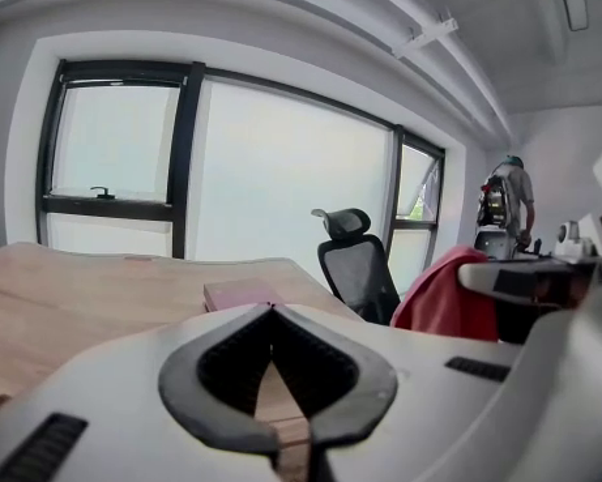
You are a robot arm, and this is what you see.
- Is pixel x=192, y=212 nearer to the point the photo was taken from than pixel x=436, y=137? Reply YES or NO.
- YES
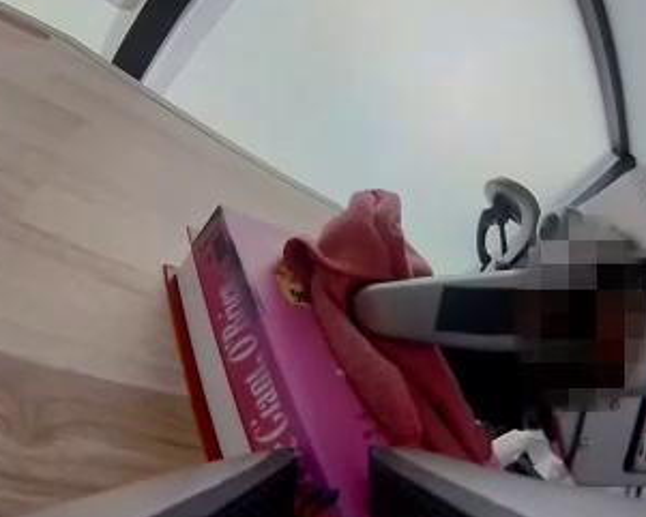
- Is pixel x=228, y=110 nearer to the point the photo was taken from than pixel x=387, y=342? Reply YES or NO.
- NO
